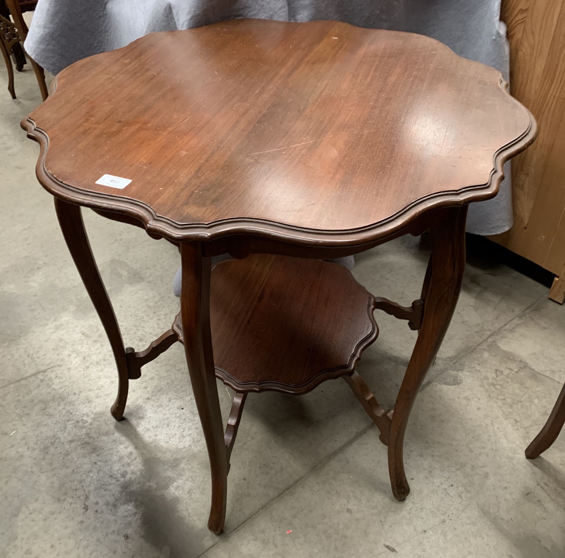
- the lower shelf tip-to-tip length: 36 cm
- the white paper sticker tip-to-tip length: 4 cm
- the lower shelf camera distance: 145 cm
- the lower shelf at [286, 324] distance from the white paper sticker at [113, 181]: 53 cm
